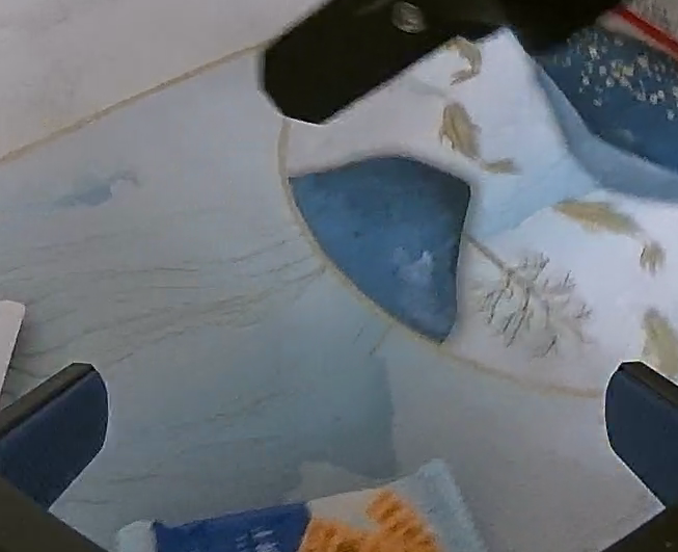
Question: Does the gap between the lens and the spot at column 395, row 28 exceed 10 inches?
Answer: No.

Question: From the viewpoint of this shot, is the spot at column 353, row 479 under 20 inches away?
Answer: Yes.

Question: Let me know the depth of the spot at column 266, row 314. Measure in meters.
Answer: That's 0.268 meters.

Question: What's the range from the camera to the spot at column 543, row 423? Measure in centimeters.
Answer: Roughly 24.5 centimeters from the viewpoint.

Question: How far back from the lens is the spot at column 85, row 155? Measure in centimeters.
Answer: Somewhere near 31.2 centimeters.

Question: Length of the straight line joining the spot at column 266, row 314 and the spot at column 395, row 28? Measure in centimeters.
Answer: Best guess: 15.6 centimeters.

